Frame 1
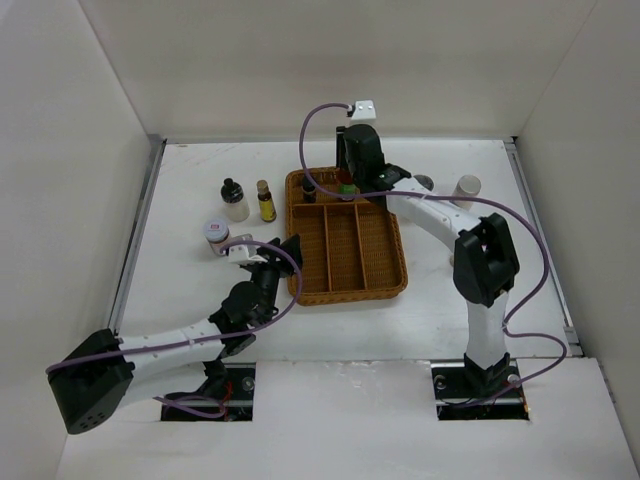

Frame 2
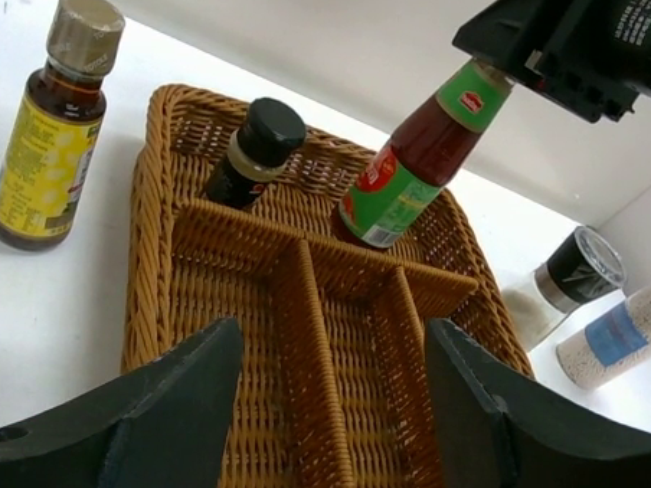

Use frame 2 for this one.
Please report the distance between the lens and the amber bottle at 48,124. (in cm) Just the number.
27.8
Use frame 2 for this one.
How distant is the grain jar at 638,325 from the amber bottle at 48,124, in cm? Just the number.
50.7
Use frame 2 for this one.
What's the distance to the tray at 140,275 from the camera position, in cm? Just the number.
29.4
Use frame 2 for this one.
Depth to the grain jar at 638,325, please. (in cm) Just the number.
51.1
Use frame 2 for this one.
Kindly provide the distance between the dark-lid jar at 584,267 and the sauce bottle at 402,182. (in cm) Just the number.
18.2
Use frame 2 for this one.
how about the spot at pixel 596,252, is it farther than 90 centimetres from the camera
No
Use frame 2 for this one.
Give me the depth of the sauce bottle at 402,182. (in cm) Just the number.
38.0
